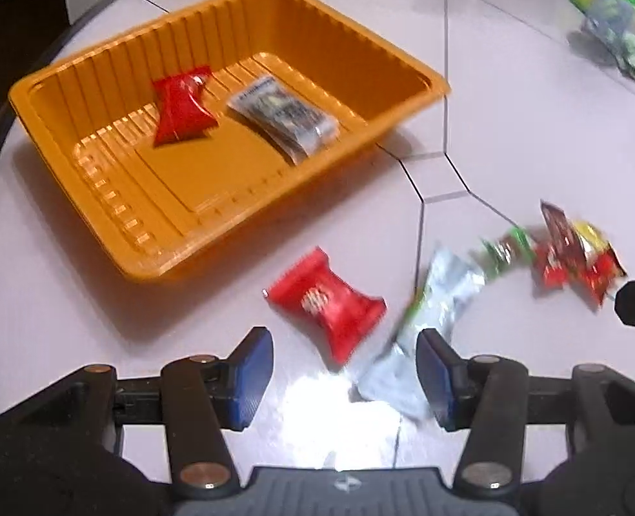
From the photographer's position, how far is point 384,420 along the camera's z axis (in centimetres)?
27.2

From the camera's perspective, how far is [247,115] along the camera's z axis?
375mm

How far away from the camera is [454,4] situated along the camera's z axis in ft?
1.87

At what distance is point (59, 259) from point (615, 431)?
330 millimetres

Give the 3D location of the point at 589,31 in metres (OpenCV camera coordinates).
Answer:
(0.369, -0.304, 0.527)

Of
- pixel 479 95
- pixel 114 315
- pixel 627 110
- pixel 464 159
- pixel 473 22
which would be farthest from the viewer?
pixel 473 22

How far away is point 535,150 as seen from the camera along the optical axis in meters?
0.42

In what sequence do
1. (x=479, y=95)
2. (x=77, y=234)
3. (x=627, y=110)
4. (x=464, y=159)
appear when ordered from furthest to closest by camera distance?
(x=627, y=110) > (x=479, y=95) > (x=464, y=159) > (x=77, y=234)

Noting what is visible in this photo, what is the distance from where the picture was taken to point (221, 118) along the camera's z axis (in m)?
0.38

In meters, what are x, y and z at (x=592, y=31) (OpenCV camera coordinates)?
(0.373, -0.304, 0.524)

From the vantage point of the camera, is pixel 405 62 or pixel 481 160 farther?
pixel 481 160

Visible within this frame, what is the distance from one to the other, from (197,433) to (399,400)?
0.22 m

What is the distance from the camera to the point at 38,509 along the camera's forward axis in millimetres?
50

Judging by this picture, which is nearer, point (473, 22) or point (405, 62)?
point (405, 62)

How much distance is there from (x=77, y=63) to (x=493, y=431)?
37.1cm

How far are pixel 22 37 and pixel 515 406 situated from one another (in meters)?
2.17

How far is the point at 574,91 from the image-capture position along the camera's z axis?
1.625 feet

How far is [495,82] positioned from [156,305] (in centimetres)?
41.1

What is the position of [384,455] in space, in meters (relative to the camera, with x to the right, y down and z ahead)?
(0.037, 0.115, 0.261)

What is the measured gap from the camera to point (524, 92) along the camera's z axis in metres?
0.47

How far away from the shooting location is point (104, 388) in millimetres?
86

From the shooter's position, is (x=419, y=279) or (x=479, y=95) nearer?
(x=419, y=279)

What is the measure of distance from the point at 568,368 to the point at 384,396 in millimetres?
138
